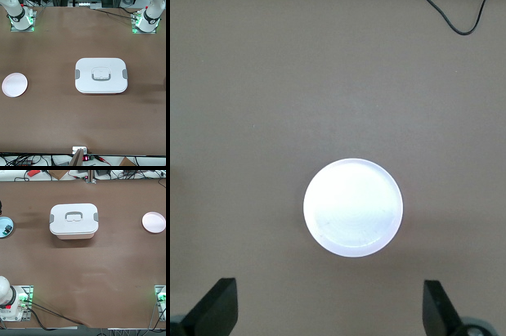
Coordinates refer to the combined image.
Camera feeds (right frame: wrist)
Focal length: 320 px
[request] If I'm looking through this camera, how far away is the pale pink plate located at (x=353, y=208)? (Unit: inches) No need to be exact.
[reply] ~24 in
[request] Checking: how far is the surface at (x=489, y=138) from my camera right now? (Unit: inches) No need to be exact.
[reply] ~23 in
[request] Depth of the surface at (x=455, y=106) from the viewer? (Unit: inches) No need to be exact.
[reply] ~23 in
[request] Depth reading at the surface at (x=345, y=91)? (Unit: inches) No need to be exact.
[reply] ~24 in
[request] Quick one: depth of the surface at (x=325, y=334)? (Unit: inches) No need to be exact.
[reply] ~24 in
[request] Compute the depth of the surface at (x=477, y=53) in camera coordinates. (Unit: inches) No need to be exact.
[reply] ~23 in
